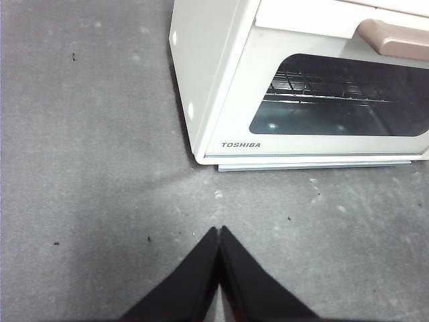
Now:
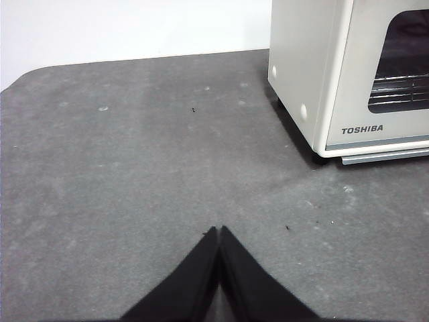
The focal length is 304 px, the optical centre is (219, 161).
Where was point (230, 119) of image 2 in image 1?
[117, 80]
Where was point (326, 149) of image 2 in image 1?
[205, 157]
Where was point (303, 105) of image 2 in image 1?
[191, 105]
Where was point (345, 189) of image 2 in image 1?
[216, 194]
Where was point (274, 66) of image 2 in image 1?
[175, 32]
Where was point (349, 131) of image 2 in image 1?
[229, 145]
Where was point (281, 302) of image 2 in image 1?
on the gripper
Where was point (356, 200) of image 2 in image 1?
[222, 208]
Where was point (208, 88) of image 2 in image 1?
[99, 24]
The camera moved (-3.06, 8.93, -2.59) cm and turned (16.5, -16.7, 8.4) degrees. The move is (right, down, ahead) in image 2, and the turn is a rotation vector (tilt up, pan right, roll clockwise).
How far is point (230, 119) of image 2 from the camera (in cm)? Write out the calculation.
In image 1: (117, 80)
Lens distortion: small
Without the rotation = (117, 80) rotated by (-16.5, 16.7, -8.4) degrees = (207, 180)
Parallax in y = 180 - 119 = 61 px
Pixels from centre = 180 - 161 = 19 px
Depth = (focal length * move down - pixels from centre * move ahead) / parallax = (304 * 8.93 - 19 * (-2.59)) / 61 = (2714.72 - (-49.21)) / 61 = 2763.93 / 61 = 45.3 cm
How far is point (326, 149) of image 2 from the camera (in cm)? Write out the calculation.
In image 1: (205, 157)
Lens distortion: small
Without the rotation = (205, 157) rotated by (-16.5, 16.7, -8.4) degrees = (303, 244)
Parallax in y = 244 - 149 = 95 px
Pixels from centre = 244 - 161 = 83 px
Depth = (focal length * move down - pixels from centre * move ahead) / parallax = (304 * 8.93 - 83 * (-2.59)) / 95 = (2714.72 - (-214.97)) / 95 = 2929.69 / 95 = 30.8 cm
